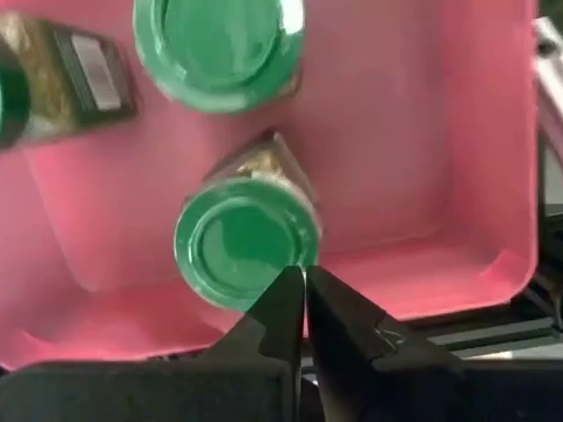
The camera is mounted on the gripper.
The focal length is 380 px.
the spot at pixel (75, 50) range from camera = 15 cm.
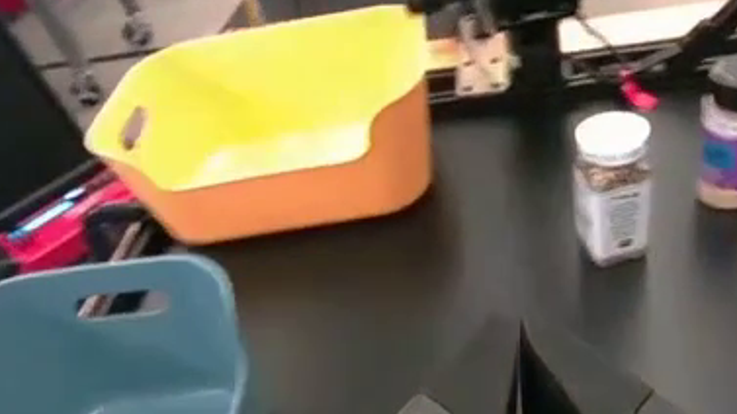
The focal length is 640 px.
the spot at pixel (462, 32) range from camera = 76 cm.
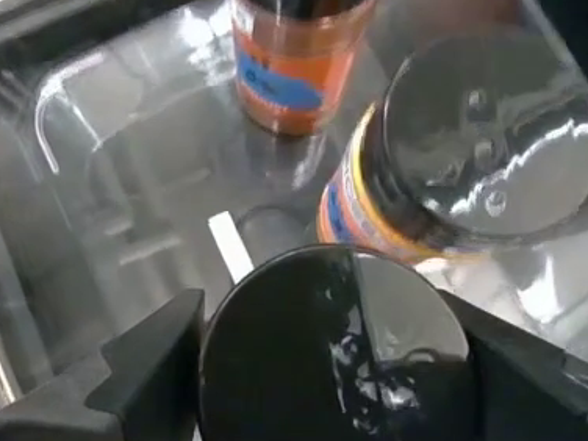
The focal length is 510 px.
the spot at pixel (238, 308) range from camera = 8 cm.
